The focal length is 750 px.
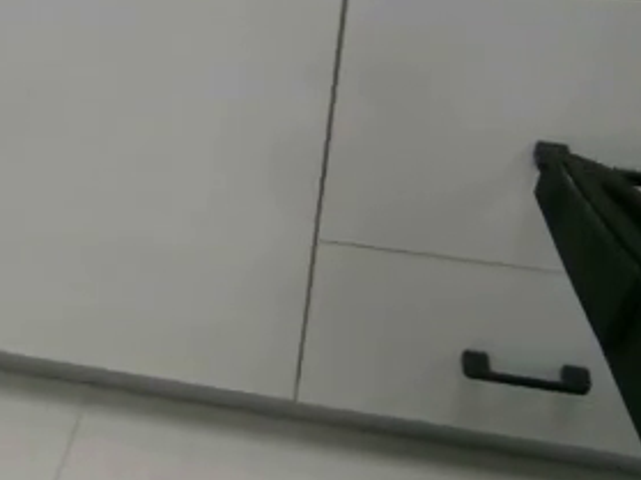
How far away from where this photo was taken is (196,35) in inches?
18.53

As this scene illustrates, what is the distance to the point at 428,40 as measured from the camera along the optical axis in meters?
0.47

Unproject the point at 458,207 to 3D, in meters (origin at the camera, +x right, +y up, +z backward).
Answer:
(0.093, 0.022, -0.541)

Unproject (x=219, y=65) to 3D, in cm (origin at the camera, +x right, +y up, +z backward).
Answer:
(-6.7, 11.3, -48.2)

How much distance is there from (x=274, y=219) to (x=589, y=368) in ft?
0.93

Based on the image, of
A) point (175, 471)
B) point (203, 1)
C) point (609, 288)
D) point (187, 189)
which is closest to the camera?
point (609, 288)

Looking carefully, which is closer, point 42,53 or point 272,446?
point 42,53

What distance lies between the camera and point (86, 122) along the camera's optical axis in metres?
0.52

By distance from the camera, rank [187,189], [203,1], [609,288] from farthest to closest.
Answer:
[187,189] → [203,1] → [609,288]

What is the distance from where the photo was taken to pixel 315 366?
65.5cm

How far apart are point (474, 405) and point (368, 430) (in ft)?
0.45

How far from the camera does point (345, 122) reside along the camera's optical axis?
19.83 inches

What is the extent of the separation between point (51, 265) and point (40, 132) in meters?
0.13

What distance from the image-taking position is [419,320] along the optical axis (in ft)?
2.01

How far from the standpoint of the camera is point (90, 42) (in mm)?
477

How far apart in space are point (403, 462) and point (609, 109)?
41.5 cm

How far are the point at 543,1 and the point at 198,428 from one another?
51.8 centimetres

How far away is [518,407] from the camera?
0.67 metres

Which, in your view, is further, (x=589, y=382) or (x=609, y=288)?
(x=589, y=382)

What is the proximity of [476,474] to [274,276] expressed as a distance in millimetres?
319

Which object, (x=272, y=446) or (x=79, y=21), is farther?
(x=272, y=446)

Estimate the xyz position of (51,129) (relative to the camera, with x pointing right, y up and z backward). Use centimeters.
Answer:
(-19.5, 8.0, -52.2)

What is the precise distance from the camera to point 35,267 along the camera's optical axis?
2.000ft
